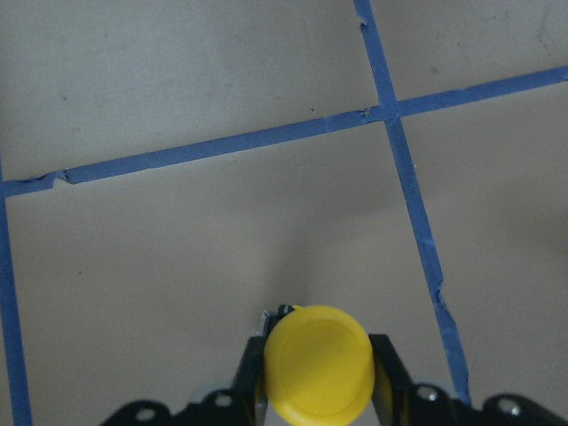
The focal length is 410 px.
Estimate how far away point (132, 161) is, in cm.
24.9
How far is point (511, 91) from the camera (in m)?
0.253
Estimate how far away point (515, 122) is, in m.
0.250
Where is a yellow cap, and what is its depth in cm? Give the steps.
Location: (318, 351)
Edges: (264, 366), (373, 366)
Apparent span = 373 − 264 = 109 px
Physical span ≈ 3.8 cm
Depth = focal length × physical span / apparent span = 410 × 3.8 / 109 = 14.3 cm
